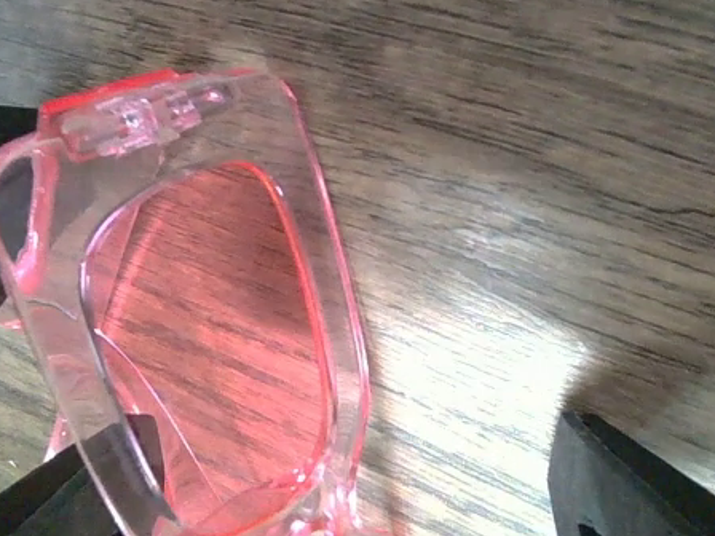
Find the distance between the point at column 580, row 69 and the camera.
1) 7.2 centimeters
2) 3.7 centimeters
1) 7.2 centimeters
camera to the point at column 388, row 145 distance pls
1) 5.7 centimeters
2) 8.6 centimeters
2) 8.6 centimeters
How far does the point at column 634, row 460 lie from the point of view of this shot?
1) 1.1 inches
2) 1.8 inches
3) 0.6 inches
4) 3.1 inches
4) 3.1 inches
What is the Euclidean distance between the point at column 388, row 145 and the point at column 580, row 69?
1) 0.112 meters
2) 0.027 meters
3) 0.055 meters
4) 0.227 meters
2) 0.027 meters
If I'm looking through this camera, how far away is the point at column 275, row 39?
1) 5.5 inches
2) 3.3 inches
2) 3.3 inches
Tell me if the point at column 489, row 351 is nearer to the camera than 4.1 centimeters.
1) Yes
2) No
2) No
